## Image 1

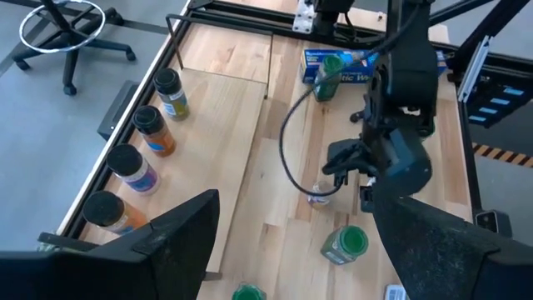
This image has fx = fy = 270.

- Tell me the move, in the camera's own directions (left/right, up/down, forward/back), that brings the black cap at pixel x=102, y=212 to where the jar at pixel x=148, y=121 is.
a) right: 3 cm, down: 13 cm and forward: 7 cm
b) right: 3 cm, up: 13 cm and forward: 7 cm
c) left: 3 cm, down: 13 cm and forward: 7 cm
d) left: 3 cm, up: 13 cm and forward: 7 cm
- b
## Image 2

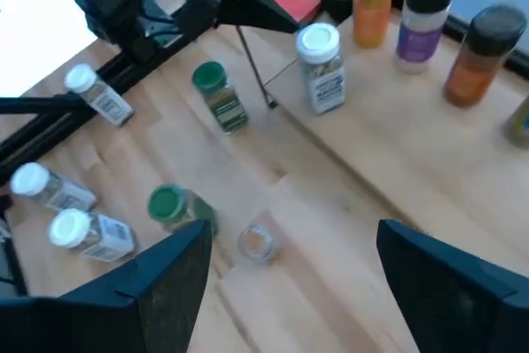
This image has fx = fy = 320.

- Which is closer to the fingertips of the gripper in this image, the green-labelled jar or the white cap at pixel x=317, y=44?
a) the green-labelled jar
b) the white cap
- b
